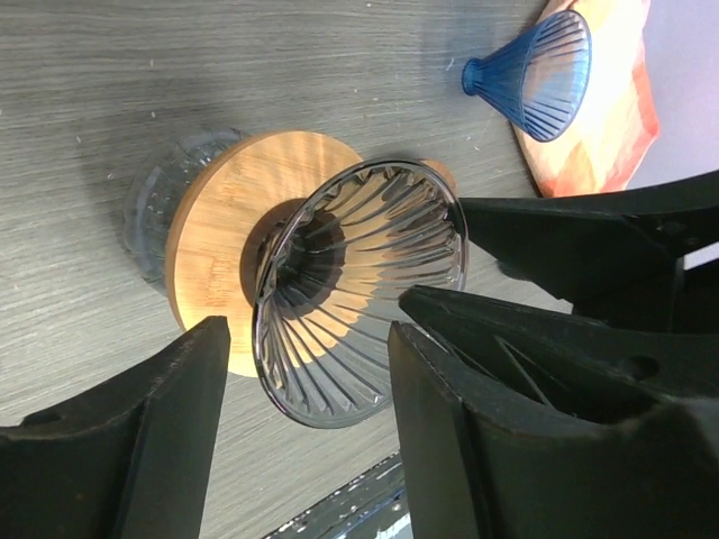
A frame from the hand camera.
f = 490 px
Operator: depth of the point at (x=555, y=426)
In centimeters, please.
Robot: 7.1 cm
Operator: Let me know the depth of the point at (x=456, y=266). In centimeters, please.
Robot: 22.3 cm
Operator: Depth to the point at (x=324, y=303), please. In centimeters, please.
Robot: 23.9 cm
